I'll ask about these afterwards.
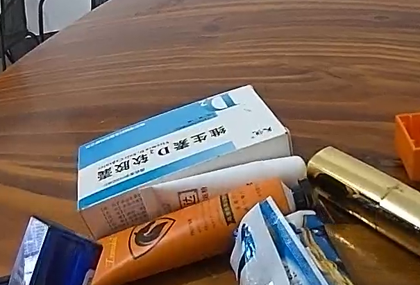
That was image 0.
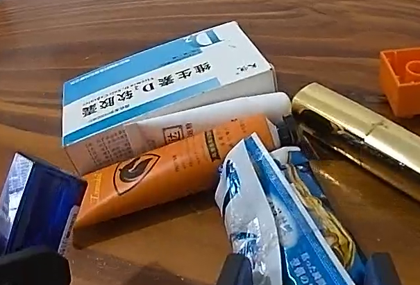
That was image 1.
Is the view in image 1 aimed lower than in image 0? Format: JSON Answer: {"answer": "yes"}
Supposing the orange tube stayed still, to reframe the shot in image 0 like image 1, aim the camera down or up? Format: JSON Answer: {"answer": "down"}
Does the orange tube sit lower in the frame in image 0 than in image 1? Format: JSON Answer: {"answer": "yes"}
